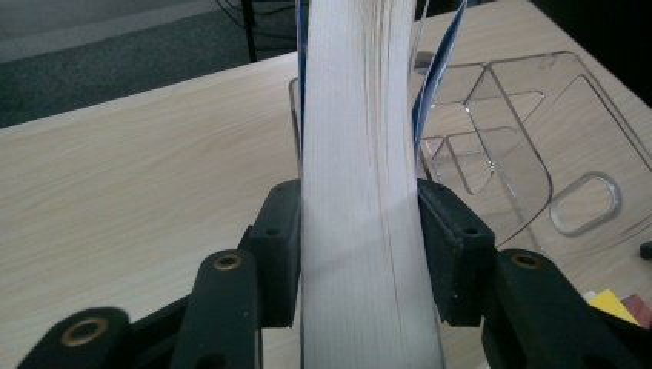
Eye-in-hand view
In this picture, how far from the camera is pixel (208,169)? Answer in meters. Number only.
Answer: 0.366
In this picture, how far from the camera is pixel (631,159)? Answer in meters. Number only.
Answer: 0.254
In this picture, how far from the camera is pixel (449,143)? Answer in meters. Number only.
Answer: 0.407
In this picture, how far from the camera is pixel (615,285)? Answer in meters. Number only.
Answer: 0.338
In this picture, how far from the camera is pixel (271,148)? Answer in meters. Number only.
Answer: 0.386
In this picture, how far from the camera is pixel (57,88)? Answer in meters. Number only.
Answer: 1.220
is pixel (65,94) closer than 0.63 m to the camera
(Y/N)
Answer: N
